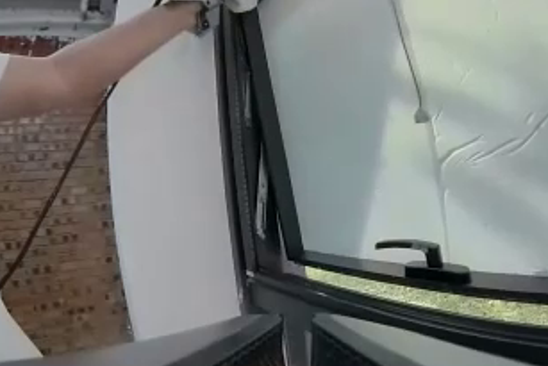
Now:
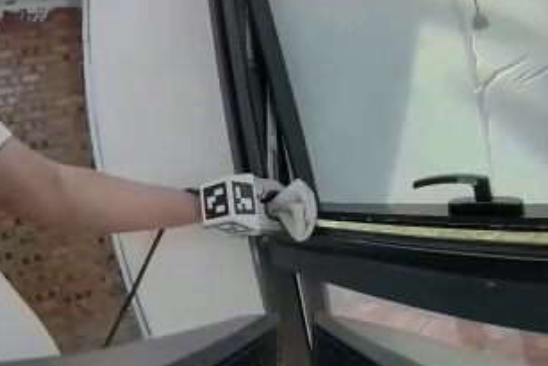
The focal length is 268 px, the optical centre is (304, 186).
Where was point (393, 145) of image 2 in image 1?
[364, 207]
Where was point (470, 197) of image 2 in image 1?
[422, 262]
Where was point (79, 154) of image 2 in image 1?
[97, 178]
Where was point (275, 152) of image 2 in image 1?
[265, 203]
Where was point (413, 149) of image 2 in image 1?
[379, 213]
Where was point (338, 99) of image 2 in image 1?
[320, 160]
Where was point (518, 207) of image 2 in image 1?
[465, 276]
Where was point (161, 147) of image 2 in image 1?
[164, 193]
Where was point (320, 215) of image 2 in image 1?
[302, 262]
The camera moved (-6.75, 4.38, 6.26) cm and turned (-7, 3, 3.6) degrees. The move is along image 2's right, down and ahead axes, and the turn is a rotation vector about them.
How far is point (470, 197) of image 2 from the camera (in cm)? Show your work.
Same point in image 1: (422, 262)
Lens distortion: too large to triangulate
Estimated depth ~ 36.7 cm
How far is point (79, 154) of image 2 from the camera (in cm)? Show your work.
Same point in image 1: (97, 178)
Lens distortion: too large to triangulate
Estimated depth ~ 126.0 cm
